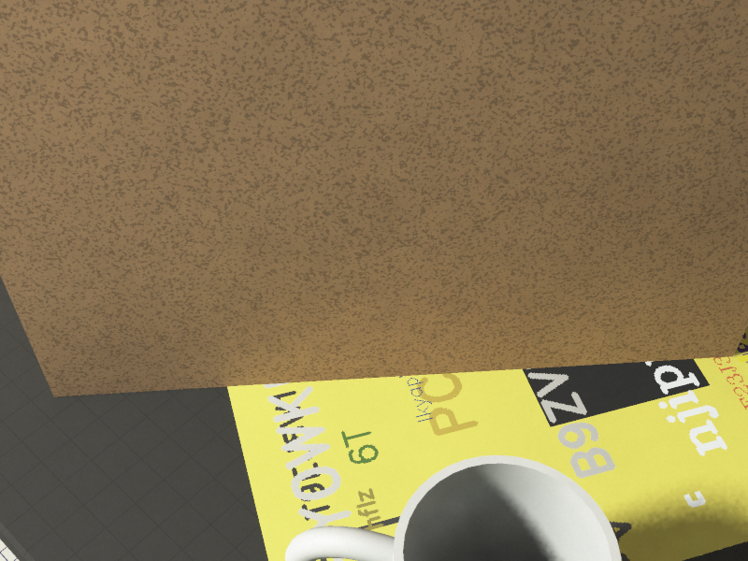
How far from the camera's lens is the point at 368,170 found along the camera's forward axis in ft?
1.081

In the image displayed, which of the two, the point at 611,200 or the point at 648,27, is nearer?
the point at 648,27

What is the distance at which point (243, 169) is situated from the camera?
0.325m

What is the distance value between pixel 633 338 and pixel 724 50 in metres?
0.148

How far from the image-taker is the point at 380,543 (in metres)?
0.299

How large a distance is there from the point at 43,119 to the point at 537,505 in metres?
0.203

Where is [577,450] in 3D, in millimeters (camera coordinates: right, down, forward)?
(84, 70, 399)

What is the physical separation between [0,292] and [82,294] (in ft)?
0.359

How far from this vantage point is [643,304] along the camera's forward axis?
397mm

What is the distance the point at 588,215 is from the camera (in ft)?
1.163

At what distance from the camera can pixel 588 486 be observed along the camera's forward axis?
0.388 meters

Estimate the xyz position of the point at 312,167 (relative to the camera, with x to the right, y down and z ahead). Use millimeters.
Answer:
(-21, -38, 327)

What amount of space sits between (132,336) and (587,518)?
19.3 centimetres

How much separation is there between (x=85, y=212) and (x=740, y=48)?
223 mm

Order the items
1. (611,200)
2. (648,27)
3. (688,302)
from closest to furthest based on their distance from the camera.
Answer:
1. (648,27)
2. (611,200)
3. (688,302)

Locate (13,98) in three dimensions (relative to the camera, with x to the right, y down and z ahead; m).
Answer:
(-0.111, -0.056, 0.296)

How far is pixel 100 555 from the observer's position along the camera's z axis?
1.208 feet

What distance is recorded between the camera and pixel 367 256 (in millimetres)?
363

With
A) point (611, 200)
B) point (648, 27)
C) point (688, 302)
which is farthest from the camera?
point (688, 302)

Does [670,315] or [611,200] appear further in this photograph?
[670,315]

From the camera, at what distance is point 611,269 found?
379 mm

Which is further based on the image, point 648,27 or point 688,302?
point 688,302

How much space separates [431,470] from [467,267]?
3.39 inches
